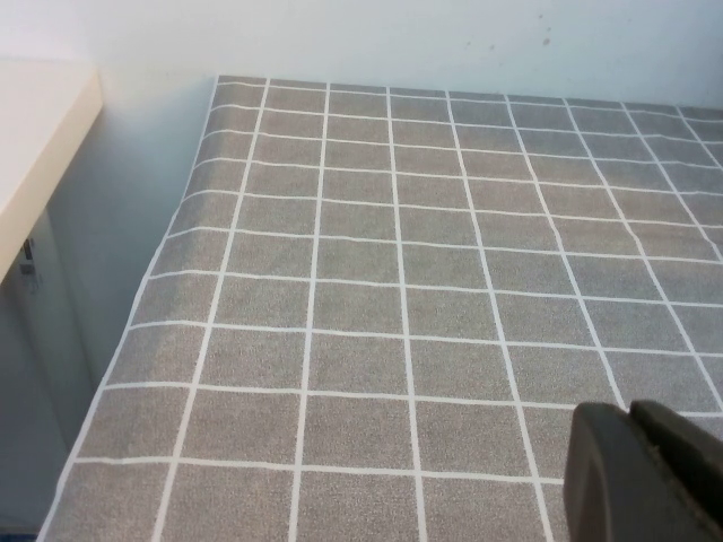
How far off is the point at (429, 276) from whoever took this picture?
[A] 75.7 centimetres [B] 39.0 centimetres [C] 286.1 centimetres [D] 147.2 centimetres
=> B
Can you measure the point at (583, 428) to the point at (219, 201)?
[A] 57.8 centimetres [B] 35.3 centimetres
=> B
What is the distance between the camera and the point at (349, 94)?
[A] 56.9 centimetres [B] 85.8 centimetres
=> A
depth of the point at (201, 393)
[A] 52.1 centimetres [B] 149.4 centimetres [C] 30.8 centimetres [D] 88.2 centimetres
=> C
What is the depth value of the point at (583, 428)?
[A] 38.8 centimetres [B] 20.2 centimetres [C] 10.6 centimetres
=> C
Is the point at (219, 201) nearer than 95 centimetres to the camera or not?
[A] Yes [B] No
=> A
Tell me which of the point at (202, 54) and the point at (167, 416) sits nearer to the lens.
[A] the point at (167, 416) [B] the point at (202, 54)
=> A
